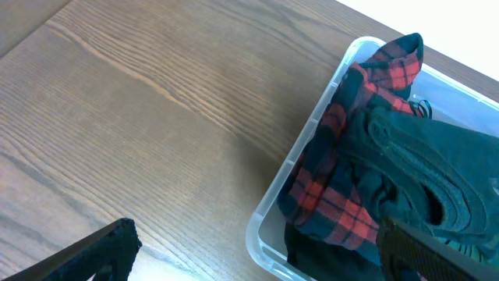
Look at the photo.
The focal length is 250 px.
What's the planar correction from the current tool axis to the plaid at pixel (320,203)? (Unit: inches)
Move 3 inches right and 3 inches down.
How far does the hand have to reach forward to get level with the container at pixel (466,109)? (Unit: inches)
8 inches or so.
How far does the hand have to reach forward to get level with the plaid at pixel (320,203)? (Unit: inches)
5 inches or so.
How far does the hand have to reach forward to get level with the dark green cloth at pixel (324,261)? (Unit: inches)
4 inches or so.
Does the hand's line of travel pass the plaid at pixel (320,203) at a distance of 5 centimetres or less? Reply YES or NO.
NO
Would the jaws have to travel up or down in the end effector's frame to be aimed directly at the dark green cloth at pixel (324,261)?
The gripper should go down.
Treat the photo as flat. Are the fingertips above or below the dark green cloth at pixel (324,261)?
The fingertips appear above the dark green cloth at pixel (324,261) in the photo.
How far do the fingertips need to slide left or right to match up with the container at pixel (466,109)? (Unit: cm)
25 centimetres right, roughly.
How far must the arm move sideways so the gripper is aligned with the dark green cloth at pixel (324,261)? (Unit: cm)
Around 7 centimetres right.
